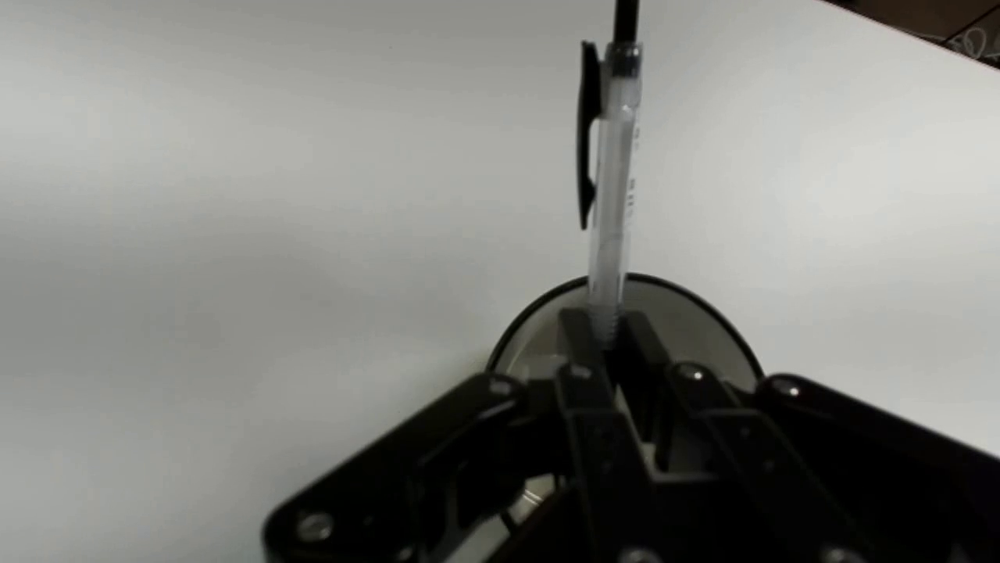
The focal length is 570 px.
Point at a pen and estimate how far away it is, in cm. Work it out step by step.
Pixel: (612, 77)
Edges: (577, 172), (632, 175)
Span in the image = sqrt((632 - 577)**2 + (175 - 172)**2) = 55 px
True span ~ 1.4 cm
Distance from the camera = focal length * true span / span in the image = 570 * 1.4 / 55 = 14.5 cm
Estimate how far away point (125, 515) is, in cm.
22.2
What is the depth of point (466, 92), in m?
0.28
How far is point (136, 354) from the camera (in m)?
0.24
